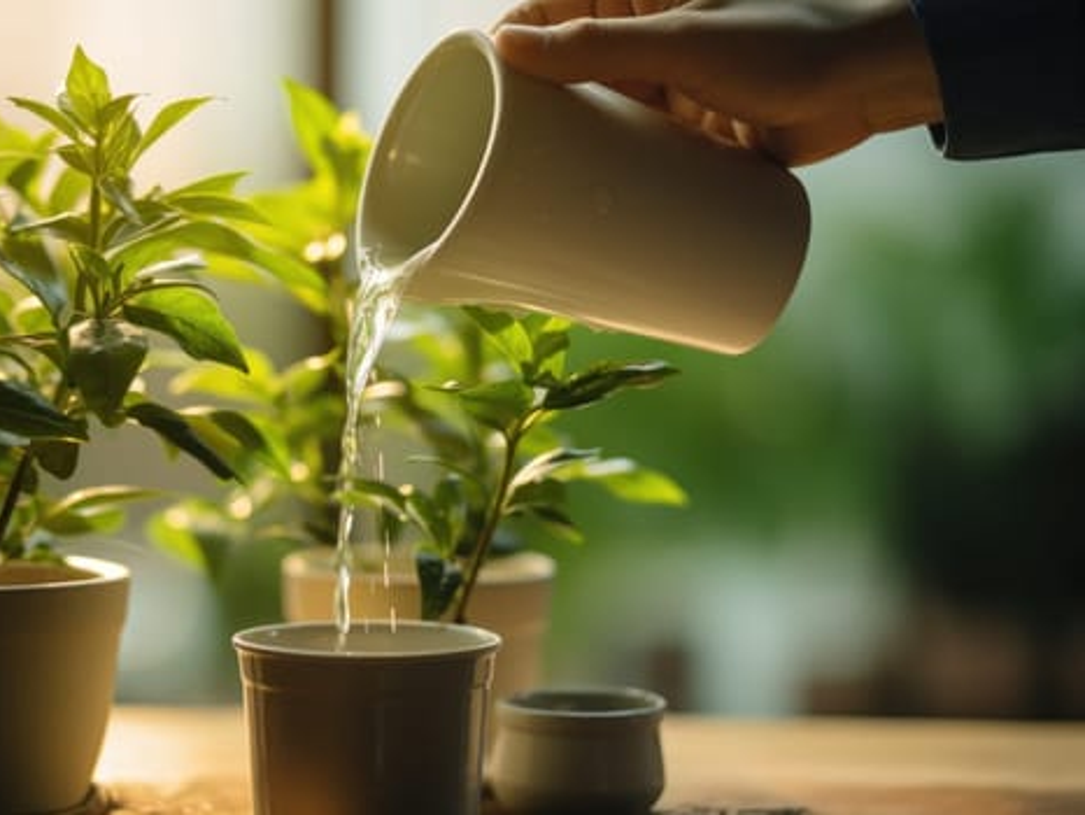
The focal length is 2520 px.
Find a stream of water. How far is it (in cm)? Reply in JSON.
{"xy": [357, 380], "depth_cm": 90.2}
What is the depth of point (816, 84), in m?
0.838
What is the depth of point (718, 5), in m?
0.844
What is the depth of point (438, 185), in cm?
91.4
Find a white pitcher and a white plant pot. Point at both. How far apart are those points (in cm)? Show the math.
White pitcher: pixel (576, 208), depth: about 82.6 cm
White plant pot: pixel (401, 599), depth: about 100.1 cm
Difference in the image plane: about 15.2 cm
Depth difference = 100.1 - 82.6 = 17.5 cm
Total distance = sqrt(difference in the image plane^2 + depth difference^2) = sqrt(15.2^2 + 17.5^2) = 23.2 cm
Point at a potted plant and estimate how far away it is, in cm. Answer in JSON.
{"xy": [408, 422], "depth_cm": 110.7}
